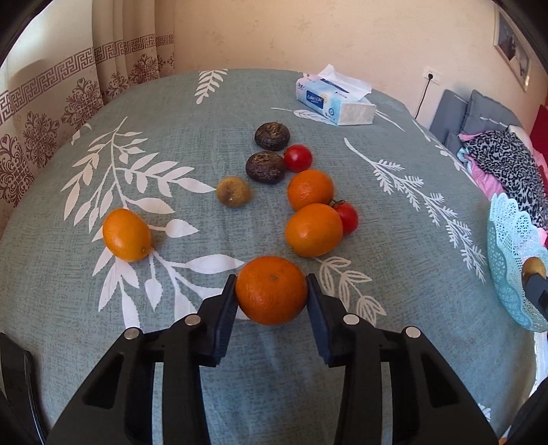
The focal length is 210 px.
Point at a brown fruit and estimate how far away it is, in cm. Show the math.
Pixel: (233, 191)
Edge pixels: (217, 198), (249, 185)
Size in pixels = sqrt((249 - 217)^2 + (198 - 185)^2) = 35 px
Actual size ≈ 2.8 cm
Distance = focal length * actual size / size in pixels = 210 * 2.8 / 35 = 16.8 cm
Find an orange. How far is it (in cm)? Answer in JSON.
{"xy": [271, 289], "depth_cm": 9.9}
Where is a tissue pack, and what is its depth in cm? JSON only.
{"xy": [334, 99], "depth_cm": 27.0}
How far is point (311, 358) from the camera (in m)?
0.111
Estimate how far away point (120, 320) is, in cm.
10.8
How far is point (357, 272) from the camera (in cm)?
15.2
